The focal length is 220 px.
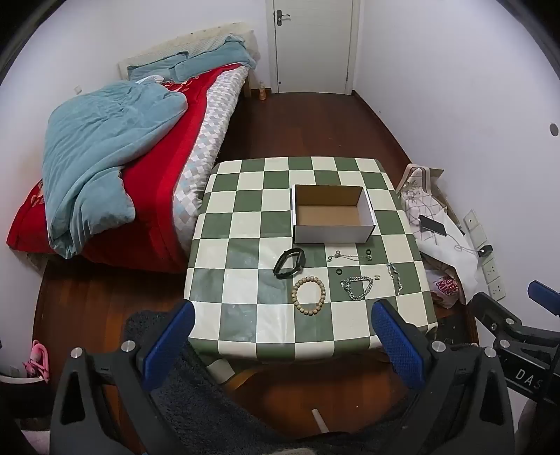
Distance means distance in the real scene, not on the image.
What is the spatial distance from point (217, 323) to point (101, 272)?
3.450 feet

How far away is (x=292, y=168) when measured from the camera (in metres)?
0.635

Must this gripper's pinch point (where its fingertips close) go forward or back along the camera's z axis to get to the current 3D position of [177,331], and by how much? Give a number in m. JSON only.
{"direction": "back", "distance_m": 0.044}

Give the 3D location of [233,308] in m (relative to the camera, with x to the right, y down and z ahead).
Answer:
(-0.098, 0.145, 0.414)

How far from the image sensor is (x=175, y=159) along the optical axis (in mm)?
625

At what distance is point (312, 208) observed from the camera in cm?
54.6

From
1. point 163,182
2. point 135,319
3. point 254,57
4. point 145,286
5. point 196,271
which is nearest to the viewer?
point 135,319

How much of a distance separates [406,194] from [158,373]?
3.496 feet

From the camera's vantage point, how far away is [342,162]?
0.649 meters

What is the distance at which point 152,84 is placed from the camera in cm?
75.7

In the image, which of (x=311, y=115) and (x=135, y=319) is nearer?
(x=135, y=319)

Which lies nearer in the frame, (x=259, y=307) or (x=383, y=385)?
(x=259, y=307)

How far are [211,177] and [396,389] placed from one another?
1053mm

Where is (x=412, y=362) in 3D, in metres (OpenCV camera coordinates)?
(0.051, 0.049, 0.062)

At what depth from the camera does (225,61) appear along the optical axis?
1.369 m

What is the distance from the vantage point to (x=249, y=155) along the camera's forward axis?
137.8cm

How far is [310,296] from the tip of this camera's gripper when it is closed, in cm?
31.3

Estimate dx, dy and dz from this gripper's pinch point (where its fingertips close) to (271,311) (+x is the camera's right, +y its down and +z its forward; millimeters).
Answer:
(-20, 112, 281)

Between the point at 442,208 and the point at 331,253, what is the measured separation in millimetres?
811

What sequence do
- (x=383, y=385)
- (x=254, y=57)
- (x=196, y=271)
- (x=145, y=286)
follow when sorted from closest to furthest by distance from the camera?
(x=196, y=271), (x=383, y=385), (x=145, y=286), (x=254, y=57)

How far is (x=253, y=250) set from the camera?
48.7cm

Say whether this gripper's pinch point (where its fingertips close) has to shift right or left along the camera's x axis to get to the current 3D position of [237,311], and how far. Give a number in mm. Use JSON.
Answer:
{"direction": "left", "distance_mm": 89}

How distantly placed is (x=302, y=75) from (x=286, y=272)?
7.654 feet

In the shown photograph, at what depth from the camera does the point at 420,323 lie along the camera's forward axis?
373 millimetres

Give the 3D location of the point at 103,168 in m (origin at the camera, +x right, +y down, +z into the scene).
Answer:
(-0.574, -0.224, 0.486)

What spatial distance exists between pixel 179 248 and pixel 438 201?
46.31 inches

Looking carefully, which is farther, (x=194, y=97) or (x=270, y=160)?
(x=194, y=97)
